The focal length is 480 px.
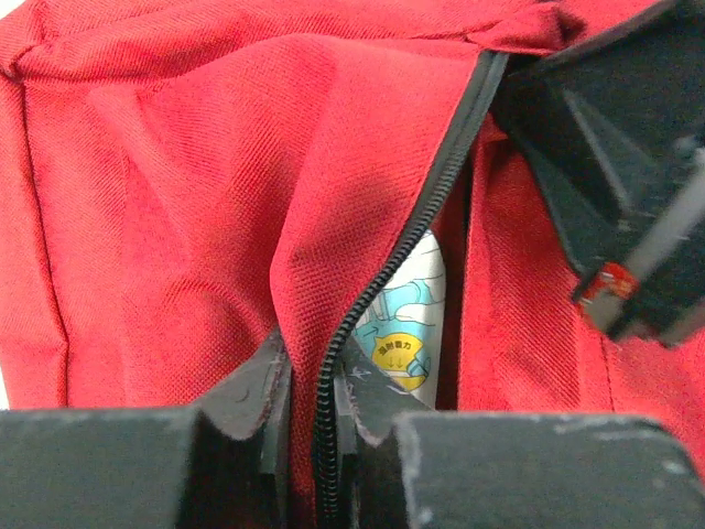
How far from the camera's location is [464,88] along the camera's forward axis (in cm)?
13.4

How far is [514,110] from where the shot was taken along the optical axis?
15.1cm

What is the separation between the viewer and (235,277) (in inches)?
5.89

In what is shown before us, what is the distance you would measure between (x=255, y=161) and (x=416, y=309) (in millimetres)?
69

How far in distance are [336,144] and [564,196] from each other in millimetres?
66

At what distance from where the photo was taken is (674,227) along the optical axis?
88 millimetres

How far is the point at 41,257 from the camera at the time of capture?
18.3 centimetres

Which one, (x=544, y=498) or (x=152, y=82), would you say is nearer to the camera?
(x=544, y=498)

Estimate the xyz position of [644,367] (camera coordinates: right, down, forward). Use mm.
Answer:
(92, 32, 154)

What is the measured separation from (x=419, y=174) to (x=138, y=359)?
114 millimetres

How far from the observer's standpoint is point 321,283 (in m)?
0.112

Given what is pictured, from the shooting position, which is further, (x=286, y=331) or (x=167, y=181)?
(x=167, y=181)

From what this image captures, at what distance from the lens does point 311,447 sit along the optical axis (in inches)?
4.10

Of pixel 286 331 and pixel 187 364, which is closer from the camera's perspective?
pixel 286 331

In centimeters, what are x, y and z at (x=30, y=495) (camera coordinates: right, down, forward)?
(-2.1, 1.5, 2.9)

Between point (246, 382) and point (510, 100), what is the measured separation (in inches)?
4.65

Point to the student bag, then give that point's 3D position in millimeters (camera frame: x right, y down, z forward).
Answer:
(173,219), at (-60, -15, 154)

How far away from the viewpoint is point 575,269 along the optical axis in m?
0.130
